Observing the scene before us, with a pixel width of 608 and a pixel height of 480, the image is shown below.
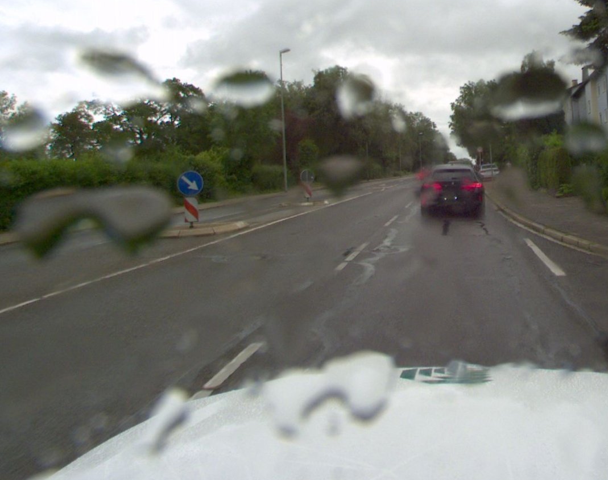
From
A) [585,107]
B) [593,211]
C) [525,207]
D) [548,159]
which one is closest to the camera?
[593,211]

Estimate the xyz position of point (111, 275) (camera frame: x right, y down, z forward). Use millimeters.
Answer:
(-2636, 437, 9081)

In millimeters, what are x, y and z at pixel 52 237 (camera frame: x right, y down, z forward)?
(-6844, -237, 18114)

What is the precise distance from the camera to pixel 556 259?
779 cm

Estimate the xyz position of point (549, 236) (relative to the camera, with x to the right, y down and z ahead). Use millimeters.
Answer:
(4958, -18, 10450)

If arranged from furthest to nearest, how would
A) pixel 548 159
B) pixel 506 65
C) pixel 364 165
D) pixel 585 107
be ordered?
pixel 364 165, pixel 585 107, pixel 506 65, pixel 548 159

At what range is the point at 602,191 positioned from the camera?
494 inches

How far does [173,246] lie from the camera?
12184mm

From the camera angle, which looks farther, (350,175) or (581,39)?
(350,175)

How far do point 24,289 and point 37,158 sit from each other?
17033 mm

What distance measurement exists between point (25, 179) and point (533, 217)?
51.7ft

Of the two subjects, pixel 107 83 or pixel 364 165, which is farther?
pixel 107 83

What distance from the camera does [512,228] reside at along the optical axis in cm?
1186

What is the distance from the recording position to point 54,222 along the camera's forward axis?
2156 cm

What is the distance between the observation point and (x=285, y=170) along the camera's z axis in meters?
40.7

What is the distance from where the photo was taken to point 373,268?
324 inches

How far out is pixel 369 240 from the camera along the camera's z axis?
11.5m

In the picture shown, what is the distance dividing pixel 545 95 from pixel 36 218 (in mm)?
45151

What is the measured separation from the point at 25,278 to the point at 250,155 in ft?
91.4

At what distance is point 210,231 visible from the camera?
45.8 ft

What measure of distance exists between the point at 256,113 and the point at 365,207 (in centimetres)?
1897

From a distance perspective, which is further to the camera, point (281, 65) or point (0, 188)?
point (281, 65)

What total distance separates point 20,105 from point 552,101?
55.4 metres
